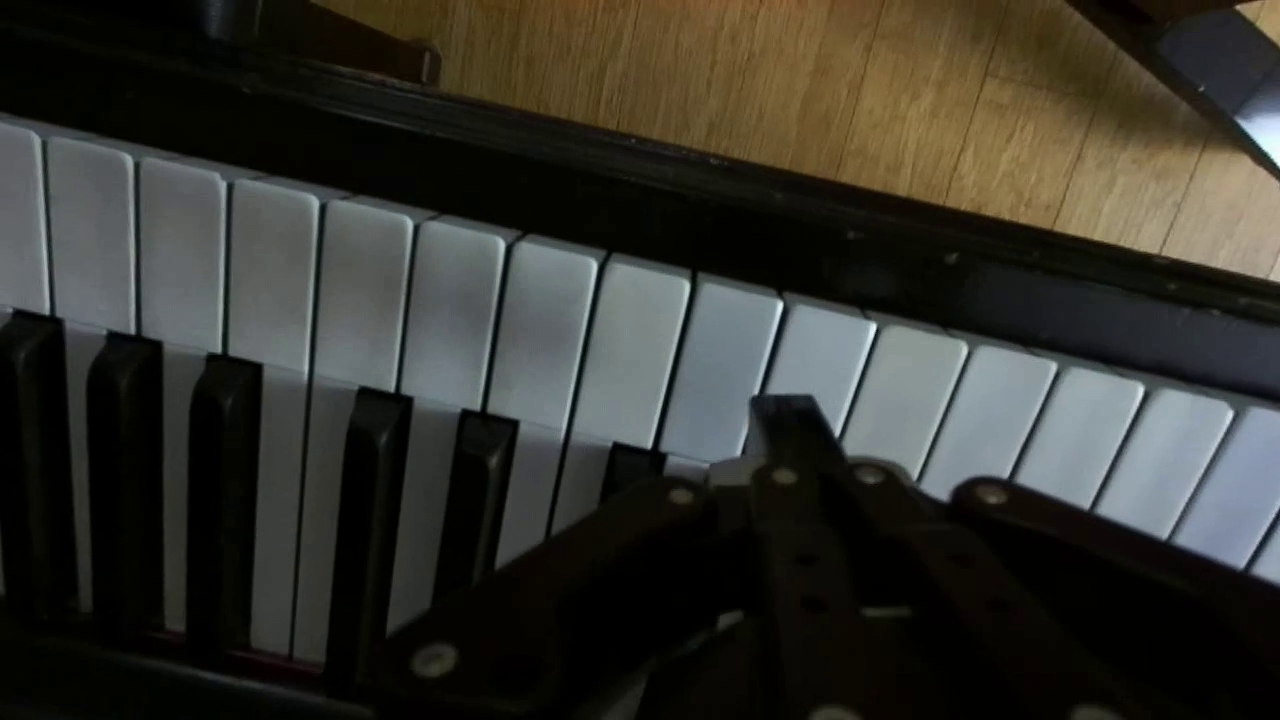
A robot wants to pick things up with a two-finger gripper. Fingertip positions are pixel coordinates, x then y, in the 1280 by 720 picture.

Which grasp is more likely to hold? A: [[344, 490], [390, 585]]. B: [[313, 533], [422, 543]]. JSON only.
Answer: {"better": "B", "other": "too_narrow"}

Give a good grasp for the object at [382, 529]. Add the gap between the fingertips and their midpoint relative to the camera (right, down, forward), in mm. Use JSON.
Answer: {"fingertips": [[309, 512], [433, 539]], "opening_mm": 36, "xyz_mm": [-77, 46, 206]}

